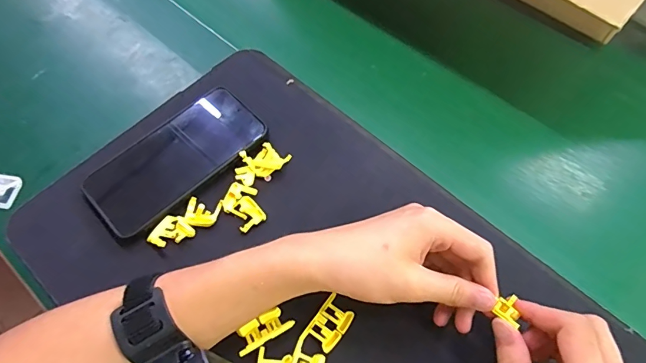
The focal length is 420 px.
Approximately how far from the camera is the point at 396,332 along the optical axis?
1.103 feet

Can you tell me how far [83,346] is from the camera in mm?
267

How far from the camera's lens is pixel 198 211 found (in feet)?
1.212

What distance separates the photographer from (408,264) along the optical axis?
0.934 ft

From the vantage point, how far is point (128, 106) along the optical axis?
1.433ft

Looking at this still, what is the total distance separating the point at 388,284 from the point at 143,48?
387 millimetres

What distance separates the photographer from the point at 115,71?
46.3cm

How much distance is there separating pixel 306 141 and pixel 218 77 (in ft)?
0.403

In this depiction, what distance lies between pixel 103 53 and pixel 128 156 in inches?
6.24

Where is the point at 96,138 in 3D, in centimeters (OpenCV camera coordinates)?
(-22.5, -4.3, 41.8)

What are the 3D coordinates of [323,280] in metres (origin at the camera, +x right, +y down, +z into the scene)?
(0.000, 0.067, 0.286)

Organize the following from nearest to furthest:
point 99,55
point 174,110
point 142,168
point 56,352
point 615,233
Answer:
1. point 56,352
2. point 142,168
3. point 174,110
4. point 99,55
5. point 615,233

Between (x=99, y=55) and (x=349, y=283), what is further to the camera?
(x=99, y=55)

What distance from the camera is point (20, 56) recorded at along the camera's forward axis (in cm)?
47.3

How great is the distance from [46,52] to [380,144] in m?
0.393

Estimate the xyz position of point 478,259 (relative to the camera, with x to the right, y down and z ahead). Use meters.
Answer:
(0.109, 0.055, 0.295)

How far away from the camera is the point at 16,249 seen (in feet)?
1.170

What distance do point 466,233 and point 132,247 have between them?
275mm

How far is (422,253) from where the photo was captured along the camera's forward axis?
29.2 centimetres

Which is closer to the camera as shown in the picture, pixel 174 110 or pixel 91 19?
pixel 174 110

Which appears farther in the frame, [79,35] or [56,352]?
[79,35]

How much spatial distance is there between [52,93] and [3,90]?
0.168ft

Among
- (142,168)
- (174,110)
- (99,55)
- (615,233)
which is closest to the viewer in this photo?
(142,168)
